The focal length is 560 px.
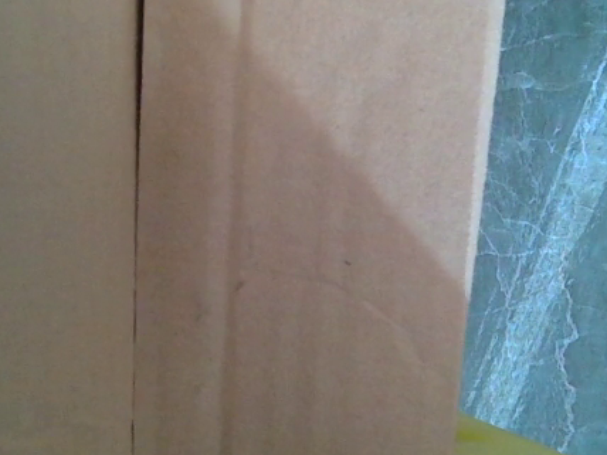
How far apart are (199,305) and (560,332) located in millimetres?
143

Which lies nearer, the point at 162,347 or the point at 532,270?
the point at 162,347

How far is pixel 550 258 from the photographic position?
0.17 m

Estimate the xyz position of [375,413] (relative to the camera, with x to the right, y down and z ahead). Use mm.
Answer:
(8, 21, 64)

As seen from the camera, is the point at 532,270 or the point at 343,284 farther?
the point at 532,270

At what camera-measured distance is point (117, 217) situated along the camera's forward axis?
0.06m

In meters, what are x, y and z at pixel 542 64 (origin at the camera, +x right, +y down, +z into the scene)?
(0.069, -0.047, 0.164)

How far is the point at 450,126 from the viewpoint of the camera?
0.06 meters

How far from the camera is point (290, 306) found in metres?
0.06

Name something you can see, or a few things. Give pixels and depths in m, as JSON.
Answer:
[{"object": "box", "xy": [255, 204], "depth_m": 0.059}]

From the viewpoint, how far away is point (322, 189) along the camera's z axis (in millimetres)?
60

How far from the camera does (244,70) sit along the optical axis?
0.189ft

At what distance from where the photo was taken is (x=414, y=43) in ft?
0.19

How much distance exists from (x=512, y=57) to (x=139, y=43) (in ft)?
0.44

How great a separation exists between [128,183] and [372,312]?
30 millimetres

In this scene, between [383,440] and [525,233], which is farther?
[525,233]

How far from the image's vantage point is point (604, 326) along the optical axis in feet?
0.56

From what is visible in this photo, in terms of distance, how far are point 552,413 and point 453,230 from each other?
0.14 meters
